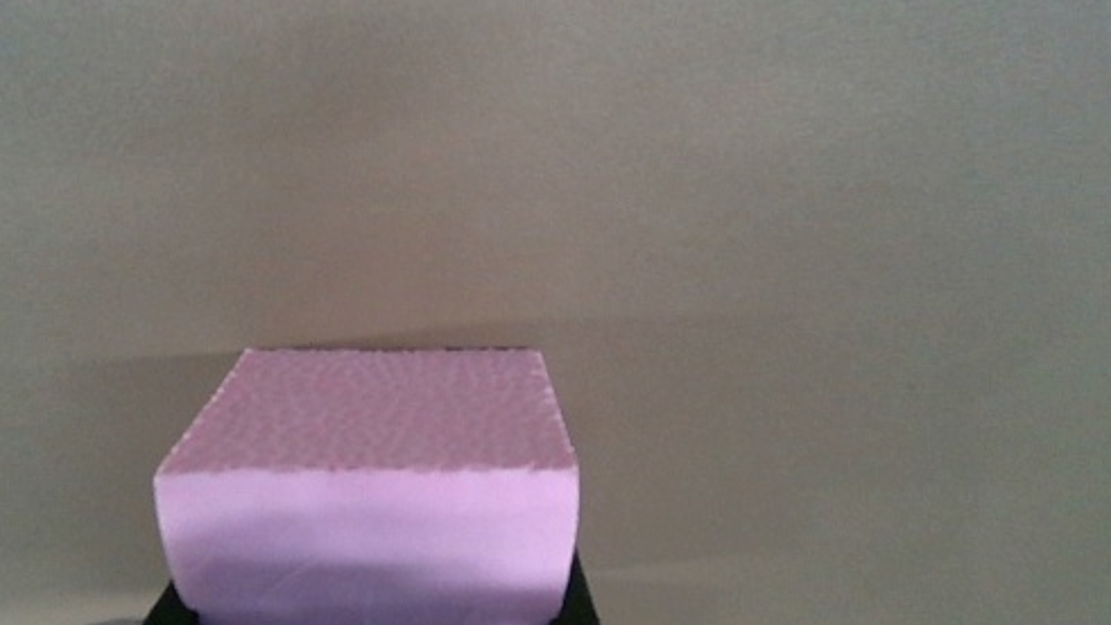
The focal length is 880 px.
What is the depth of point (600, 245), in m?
0.161
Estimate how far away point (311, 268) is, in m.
0.162
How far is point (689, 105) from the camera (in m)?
0.149
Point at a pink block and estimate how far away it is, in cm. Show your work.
Location: (367, 508)
Endpoints: (173, 579), (566, 579)
Span in the image = 566 - 173 = 393 px
Real span ≈ 5.5 cm
Distance = focal length × real span / span in the image = 880 × 5.5 / 393 = 12.3 cm
